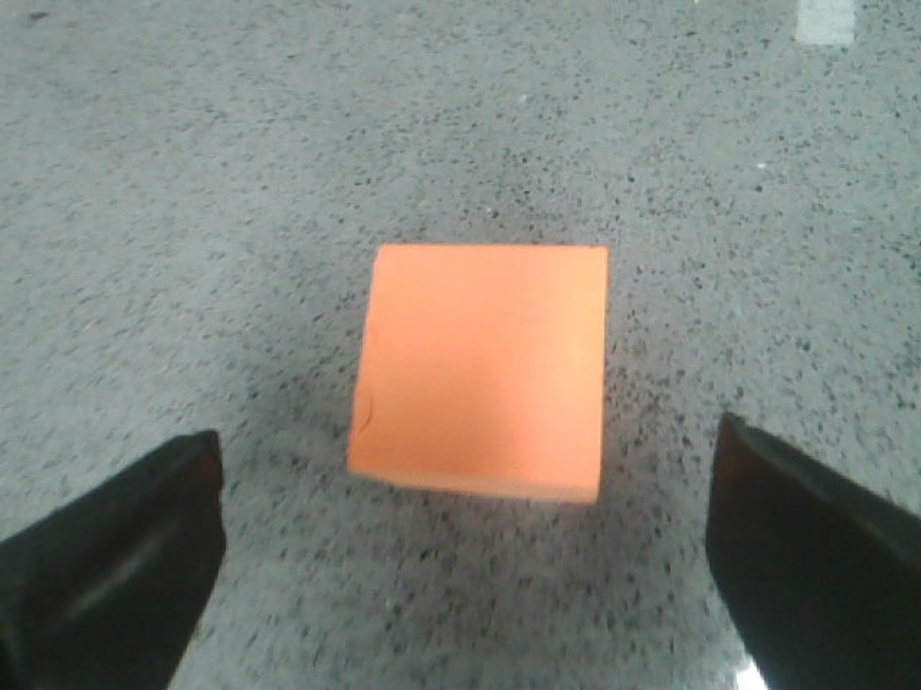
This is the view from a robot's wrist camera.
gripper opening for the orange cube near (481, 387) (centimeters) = 6.0
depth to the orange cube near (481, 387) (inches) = 6.8
